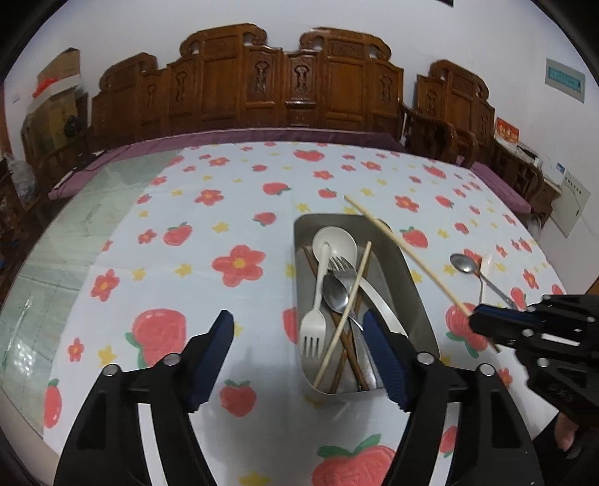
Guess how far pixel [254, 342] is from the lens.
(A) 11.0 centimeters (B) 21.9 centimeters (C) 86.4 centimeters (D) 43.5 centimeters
B
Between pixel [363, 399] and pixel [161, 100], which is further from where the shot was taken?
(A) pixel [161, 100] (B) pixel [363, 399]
A
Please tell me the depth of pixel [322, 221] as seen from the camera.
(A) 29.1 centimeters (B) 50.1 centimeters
A
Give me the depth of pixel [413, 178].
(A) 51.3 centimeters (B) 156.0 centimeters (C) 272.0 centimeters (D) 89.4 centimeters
A
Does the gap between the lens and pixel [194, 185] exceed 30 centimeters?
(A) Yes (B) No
A
